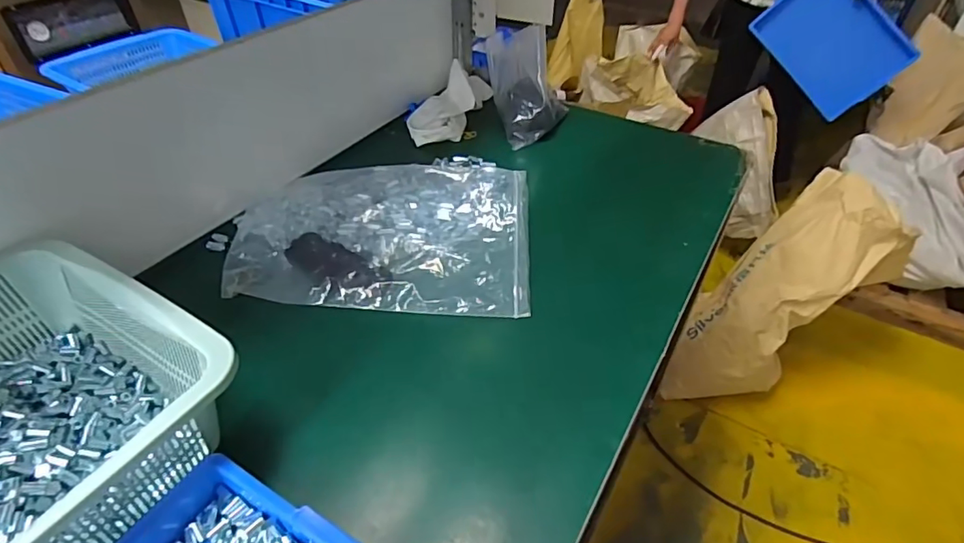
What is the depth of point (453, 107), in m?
0.958
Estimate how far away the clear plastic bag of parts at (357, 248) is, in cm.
72.2
